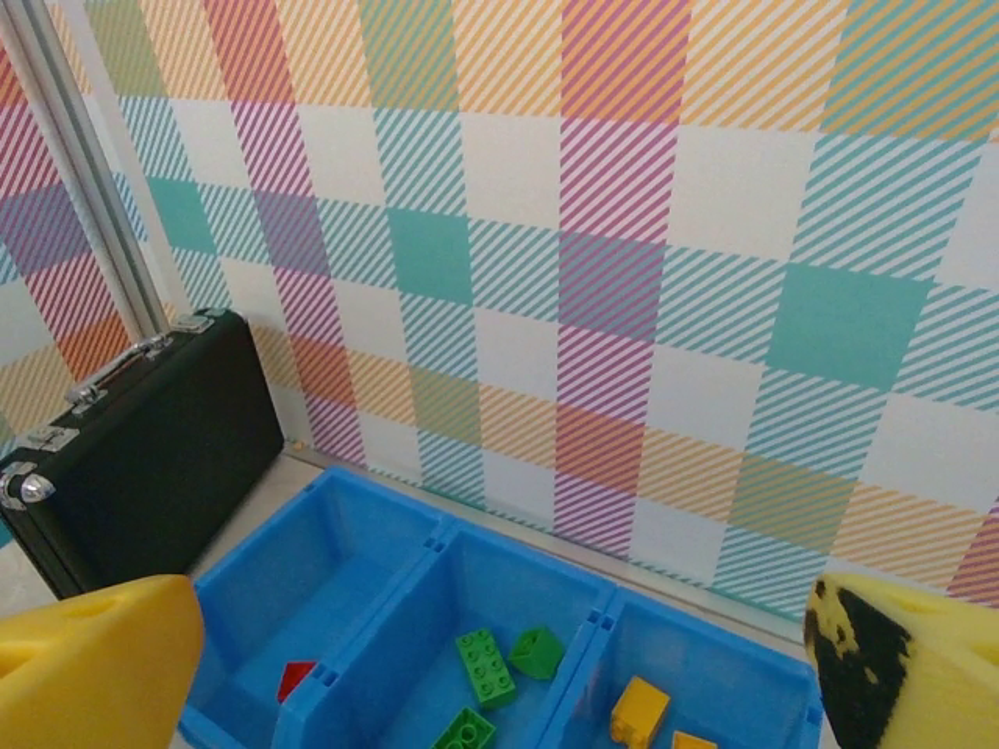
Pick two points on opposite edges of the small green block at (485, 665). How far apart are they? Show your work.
Real size ≈ 6.5 cm
Opposite edges: (472, 633), (501, 705)
Apparent size = √((501 − 472)² + (705 − 633)²) = 78 px
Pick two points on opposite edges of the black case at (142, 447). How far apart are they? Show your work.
Real size ≈ 21.0 cm
Opposite edges: (93, 378), (208, 541)
Apparent size = √((208 − 93)² + (541 − 378)²) = 199 px
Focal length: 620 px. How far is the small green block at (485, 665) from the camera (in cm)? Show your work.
Distance = focal length × real size ÷ apparent size = 620 × 6.5 ÷ 78 = 51.7 cm
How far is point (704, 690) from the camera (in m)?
0.473
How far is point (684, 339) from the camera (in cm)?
50.2
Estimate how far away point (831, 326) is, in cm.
44.2
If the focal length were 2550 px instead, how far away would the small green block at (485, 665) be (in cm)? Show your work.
Distance = focal length × real size ÷ apparent size = 2550 × 6.5 ÷ 78 = 212.5 cm
